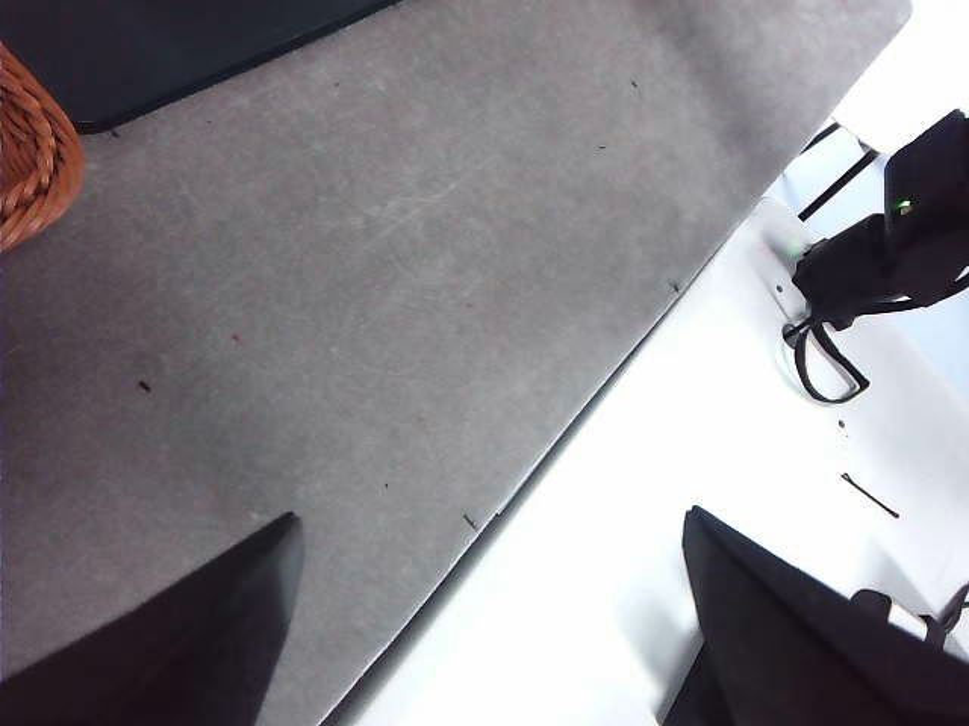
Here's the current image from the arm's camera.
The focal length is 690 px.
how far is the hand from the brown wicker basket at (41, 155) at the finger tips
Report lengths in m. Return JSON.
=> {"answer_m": 0.223}
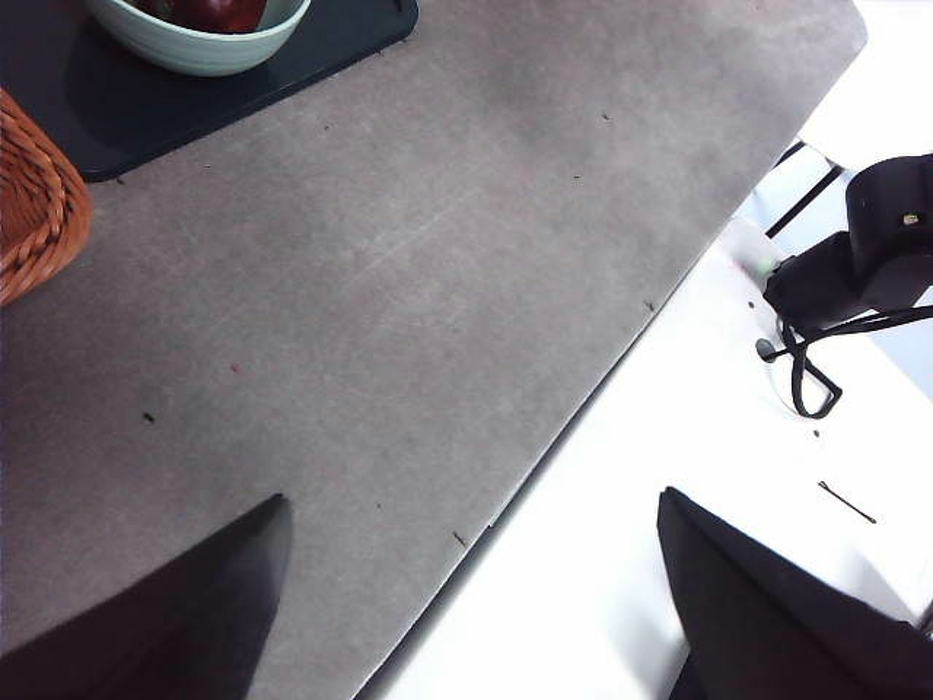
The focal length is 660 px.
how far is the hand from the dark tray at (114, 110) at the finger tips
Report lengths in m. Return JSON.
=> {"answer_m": 0.320}
